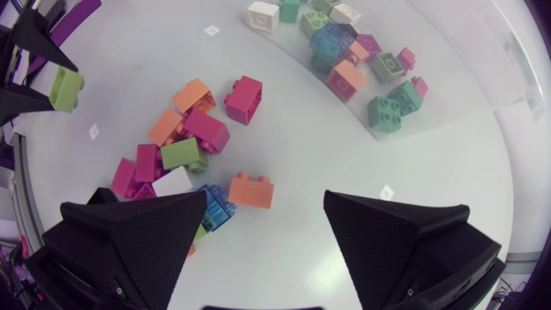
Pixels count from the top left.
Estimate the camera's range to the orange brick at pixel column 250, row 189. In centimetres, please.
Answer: 13.9 cm
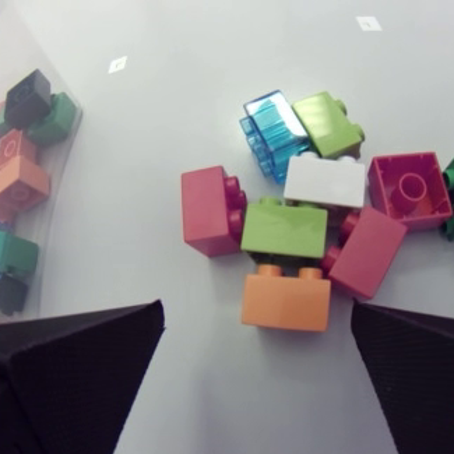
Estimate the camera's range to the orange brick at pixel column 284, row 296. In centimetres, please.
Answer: 11.3 cm
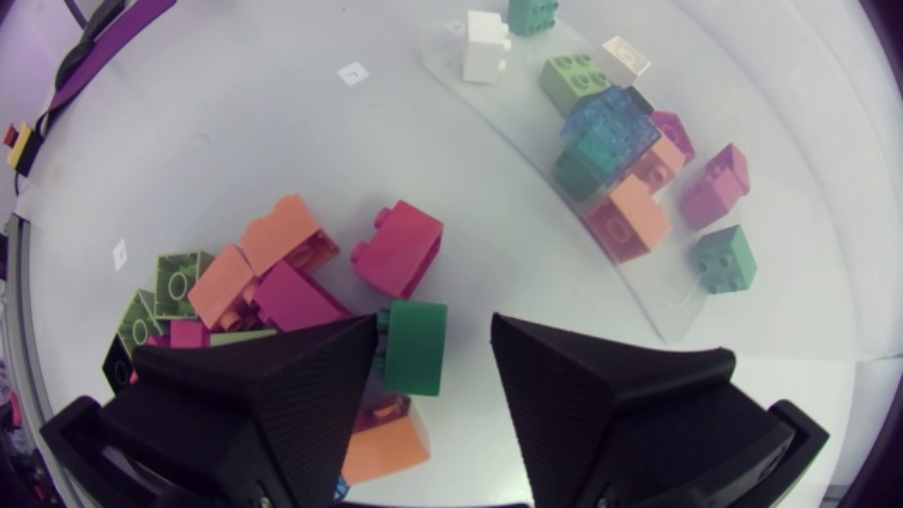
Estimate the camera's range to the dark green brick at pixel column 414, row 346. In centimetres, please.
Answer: 10.3 cm
